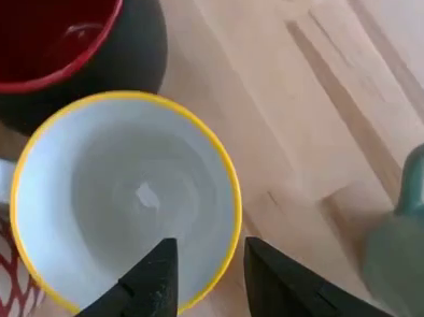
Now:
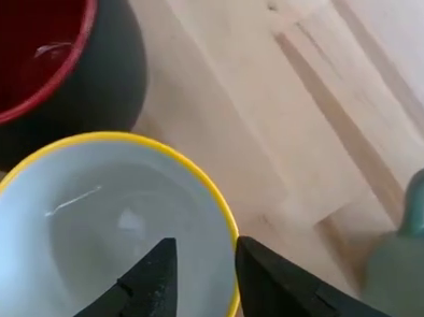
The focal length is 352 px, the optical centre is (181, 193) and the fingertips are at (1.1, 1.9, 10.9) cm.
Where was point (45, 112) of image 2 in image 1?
[76, 82]
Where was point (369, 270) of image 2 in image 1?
[368, 248]
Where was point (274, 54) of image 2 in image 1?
[285, 40]
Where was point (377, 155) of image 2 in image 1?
[379, 138]
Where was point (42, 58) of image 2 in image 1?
[70, 37]
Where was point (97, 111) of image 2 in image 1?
[122, 83]
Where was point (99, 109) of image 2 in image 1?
[124, 81]
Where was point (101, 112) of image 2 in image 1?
[126, 84]
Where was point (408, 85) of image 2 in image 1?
[413, 74]
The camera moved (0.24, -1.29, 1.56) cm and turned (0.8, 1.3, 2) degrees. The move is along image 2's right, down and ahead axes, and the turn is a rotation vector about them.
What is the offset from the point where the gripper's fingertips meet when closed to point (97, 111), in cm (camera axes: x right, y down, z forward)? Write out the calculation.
In image 1: (122, 83)
Lens distortion: small
Without the rotation = (122, 83) rotated by (-0.8, -1.3, -2) degrees = (110, 90)
Shift in y = 90 - 111 = -21 px
Pixels from centre = 90 - 193 = -103 px
Depth = (focal length × move down - pixels from centre × move ahead) / shift = (352 × (-1.29) - (-103) × 1.56) / (-21) = (-454.08 - (-160.68)) / (-21) = -293.4 / (-21) = 14.0 cm
Right of the camera = (x - centre x) × depth / focal length = (97 - 181) × 14.0 / 352 = -3.3 cm
Down from the camera = (y - centre y) × depth / focal length = (111 - 193) × 14.0 / 352 = -3.3 cm
Offset = (right, down, depth) - fingertips = (-3.3, -3.3, 14.0) - (1.1, 1.9, 10.9) = (-4.4, -5.2, 3.1) cm
If I closed now, would that point be between the fingertips? no
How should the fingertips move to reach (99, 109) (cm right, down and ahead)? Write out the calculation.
In image 1: (124, 81)
Lens distortion: small
Without the rotation = (124, 81) rotated by (-0.8, -1.3, -2) degrees = (112, 88)
Shift in y = 88 - 109 = -21 px
Pixels from centre = 88 - 193 = -105 px
Depth = (focal length × move down - pixels from centre × move ahead) / shift = (352 × (-1.29) - (-105) × 1.56) / (-21) = (-454.08 - (-163.8)) / (-21) = -290.28 / (-21) = 13.8 cm
Right of the camera = (x - centre x) × depth / focal length = (99 - 181) × 13.8 / 352 = -3.2 cm
Down from the camera = (y - centre y) × depth / focal length = (109 - 193) × 13.8 / 352 = -3.3 cm
Offset = (right, down, depth) - fingertips = (-3.2, -3.3, 13.8) - (1.1, 1.9, 10.9) = (-4.3, -5.2, 2.9) cm
If I closed now, would that point be between the fingertips? no
